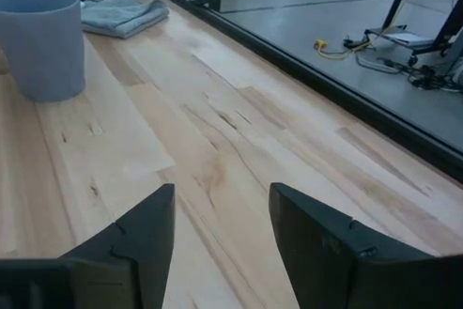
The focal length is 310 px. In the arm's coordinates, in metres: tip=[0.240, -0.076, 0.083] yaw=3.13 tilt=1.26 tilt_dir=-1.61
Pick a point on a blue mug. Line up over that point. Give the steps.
Blue mug: at (36, 40)
Where the gripper would land: below the picture
Offset right in the picture ≈ -0.157 m
Offset up in the picture ≈ 0.207 m
Picture right, in the arm's axes = (cos(yaw), sin(yaw)) = (cos(3.13), sin(3.13)) = (-1.000, 0.012)
Picture up, in the arm's axes = (-sin(yaw), cos(yaw)) = (-0.012, -1.000)
Move = offset right × picture right + offset up × picture up = -0.157 × (-1.000, 0.012) + 0.207 × (-0.012, -1.000) = (0.155, -0.209) m
Target = tip + move = (0.240, -0.076) + (0.155, -0.209) = (0.395, -0.285) m
Length of the move = √(0.155² + (-0.209)²) = 0.260 m
Lined up before the move (within 0.02 m)? 0.260 ≥ 0.02, so no
